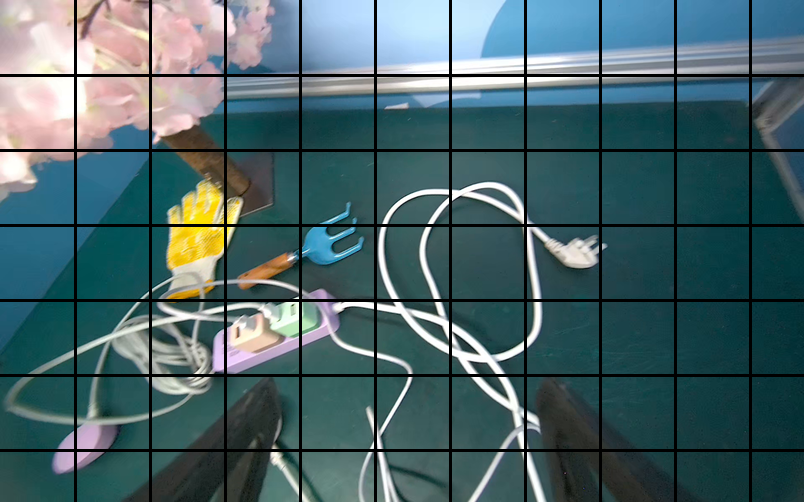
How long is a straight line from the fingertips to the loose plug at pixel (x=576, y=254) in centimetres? Roughly 32.4 centimetres.
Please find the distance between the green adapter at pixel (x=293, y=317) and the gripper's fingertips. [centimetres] Roughly 26.4 centimetres.
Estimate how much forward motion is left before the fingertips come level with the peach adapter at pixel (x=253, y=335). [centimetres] Roughly 17.6 centimetres.
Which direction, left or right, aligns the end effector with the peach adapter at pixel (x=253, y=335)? Left.
